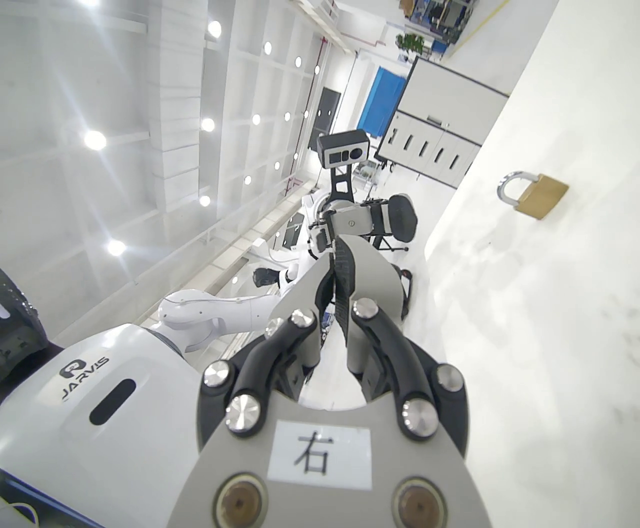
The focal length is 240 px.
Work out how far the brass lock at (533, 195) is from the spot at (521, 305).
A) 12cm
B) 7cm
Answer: A
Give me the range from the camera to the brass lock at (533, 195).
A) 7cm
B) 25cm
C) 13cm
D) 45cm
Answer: B
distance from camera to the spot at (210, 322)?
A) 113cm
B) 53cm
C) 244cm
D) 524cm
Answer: B
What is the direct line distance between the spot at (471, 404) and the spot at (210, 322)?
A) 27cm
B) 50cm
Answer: B
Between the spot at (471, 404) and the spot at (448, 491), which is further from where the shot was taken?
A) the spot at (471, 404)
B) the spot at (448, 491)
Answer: A
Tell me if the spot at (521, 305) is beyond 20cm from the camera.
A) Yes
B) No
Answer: A
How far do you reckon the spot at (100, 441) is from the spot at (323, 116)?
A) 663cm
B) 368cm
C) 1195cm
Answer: A
